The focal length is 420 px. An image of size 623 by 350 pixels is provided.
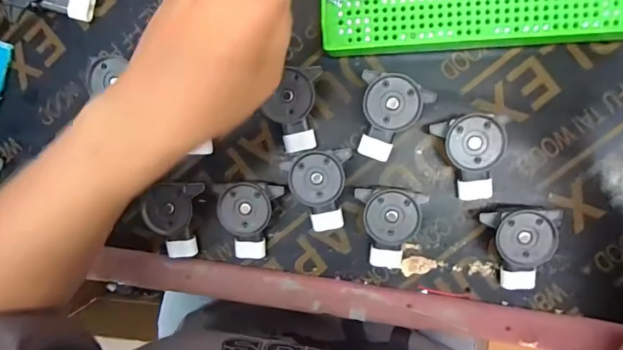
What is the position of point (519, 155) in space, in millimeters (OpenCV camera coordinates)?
(167, -16, 335)

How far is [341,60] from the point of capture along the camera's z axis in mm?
342

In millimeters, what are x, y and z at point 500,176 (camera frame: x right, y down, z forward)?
(153, 2, 337)

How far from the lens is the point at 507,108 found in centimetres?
33.1

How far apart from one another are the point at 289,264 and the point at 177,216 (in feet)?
0.337

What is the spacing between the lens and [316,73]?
0.329 metres

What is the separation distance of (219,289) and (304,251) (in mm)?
79

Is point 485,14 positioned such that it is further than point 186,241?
No

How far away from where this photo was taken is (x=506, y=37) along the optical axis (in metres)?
0.319

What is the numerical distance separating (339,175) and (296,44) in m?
0.116

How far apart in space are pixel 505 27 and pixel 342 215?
19.3cm

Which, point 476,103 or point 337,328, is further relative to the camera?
point 337,328

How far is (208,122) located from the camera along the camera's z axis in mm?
214

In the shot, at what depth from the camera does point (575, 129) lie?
327 mm

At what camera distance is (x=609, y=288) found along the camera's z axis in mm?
333

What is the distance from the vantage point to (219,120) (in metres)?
0.218

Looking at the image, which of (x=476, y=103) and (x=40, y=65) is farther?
(x=40, y=65)

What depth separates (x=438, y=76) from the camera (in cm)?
33.6

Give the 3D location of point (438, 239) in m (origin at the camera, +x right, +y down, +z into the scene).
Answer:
(0.106, 0.054, 0.347)

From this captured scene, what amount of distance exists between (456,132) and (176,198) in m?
0.228

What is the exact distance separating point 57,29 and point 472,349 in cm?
59.2
